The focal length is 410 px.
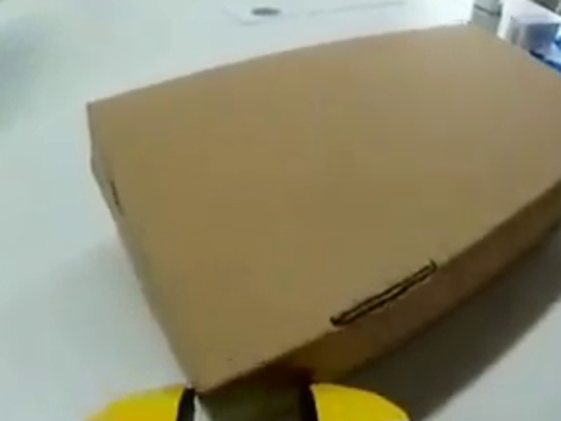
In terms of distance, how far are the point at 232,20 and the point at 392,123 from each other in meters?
0.411

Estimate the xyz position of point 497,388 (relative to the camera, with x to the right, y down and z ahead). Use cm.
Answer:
(11.6, 9.3, 18.0)

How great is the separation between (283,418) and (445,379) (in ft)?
0.277

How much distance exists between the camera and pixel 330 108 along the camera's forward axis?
177 millimetres

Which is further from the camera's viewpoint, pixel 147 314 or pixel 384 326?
pixel 147 314

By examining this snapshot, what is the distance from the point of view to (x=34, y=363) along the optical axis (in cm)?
18.0

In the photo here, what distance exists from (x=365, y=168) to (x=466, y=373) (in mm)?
125

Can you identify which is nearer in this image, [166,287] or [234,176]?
[166,287]

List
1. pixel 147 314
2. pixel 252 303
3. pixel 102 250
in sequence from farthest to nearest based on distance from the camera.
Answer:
pixel 102 250 → pixel 147 314 → pixel 252 303

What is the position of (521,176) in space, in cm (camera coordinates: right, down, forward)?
(10.3, -1.4, 15.4)

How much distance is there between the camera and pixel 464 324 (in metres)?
0.208

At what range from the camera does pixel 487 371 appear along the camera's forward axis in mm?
188

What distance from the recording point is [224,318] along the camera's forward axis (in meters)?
0.107

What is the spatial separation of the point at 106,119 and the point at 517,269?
25.3 cm

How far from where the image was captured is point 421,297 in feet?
0.429

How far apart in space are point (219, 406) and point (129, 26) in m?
0.534

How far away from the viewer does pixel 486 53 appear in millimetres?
236

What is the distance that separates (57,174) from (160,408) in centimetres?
25.2

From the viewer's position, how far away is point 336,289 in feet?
0.379

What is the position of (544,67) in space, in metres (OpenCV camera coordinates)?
(0.190, -0.100, 0.237)

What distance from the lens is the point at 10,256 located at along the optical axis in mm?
228

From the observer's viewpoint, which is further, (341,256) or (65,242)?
(65,242)

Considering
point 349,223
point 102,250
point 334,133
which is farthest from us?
point 102,250
